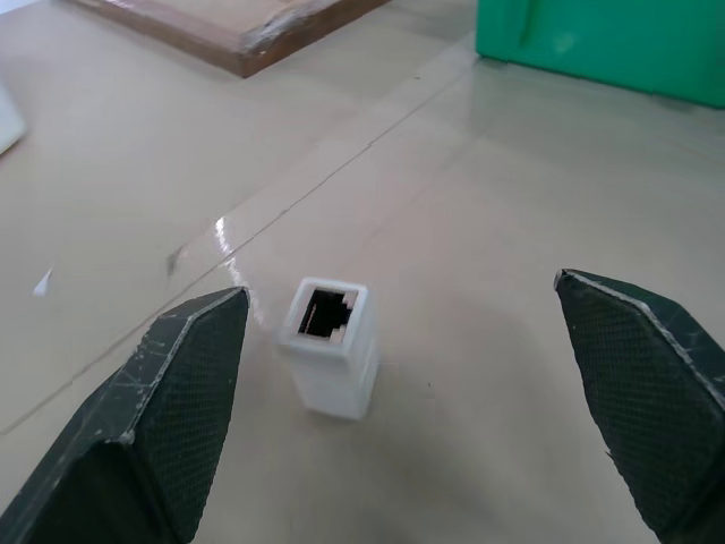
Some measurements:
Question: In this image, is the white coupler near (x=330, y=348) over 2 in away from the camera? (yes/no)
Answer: yes

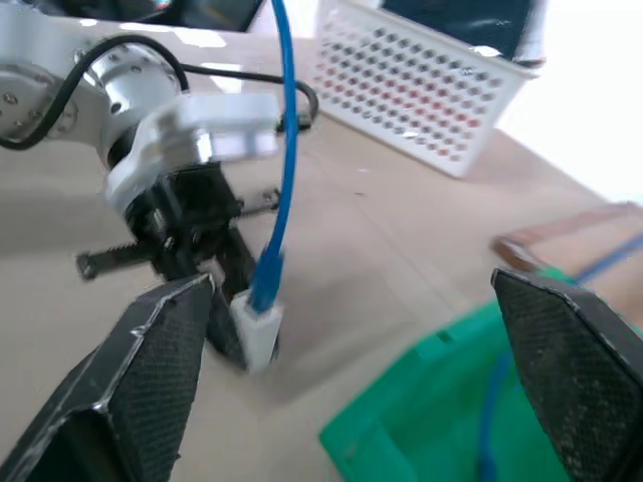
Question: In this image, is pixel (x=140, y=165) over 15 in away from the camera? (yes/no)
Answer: no

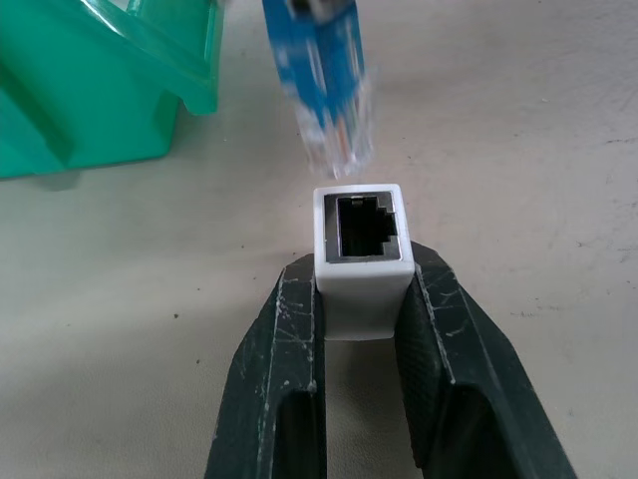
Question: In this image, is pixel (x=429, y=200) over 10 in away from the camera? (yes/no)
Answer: no

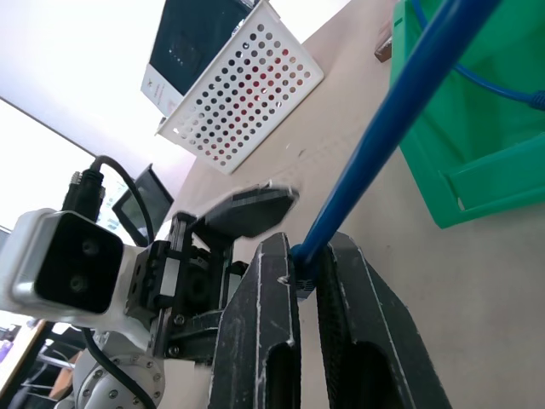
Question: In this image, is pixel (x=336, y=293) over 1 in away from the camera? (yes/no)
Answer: yes

